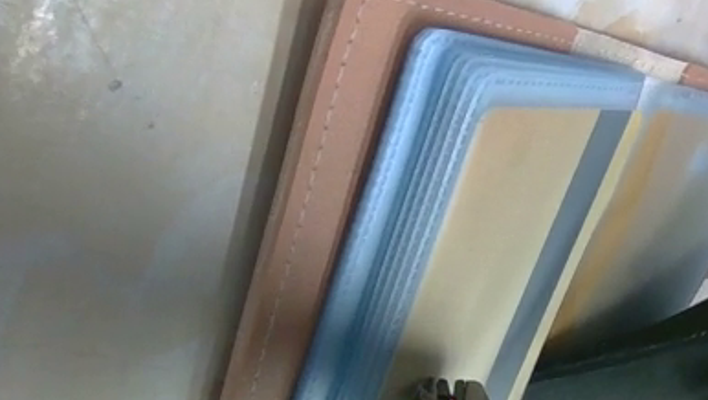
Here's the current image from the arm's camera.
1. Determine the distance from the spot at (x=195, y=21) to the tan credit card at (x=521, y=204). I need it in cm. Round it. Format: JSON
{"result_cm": 7}
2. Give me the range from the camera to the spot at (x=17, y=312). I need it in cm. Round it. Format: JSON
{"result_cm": 10}
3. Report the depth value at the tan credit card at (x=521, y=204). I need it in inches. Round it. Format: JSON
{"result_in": 6}
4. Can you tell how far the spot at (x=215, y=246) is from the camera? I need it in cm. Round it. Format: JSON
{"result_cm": 11}
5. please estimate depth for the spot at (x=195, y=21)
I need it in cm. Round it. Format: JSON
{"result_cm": 10}
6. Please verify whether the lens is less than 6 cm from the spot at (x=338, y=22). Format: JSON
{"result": false}
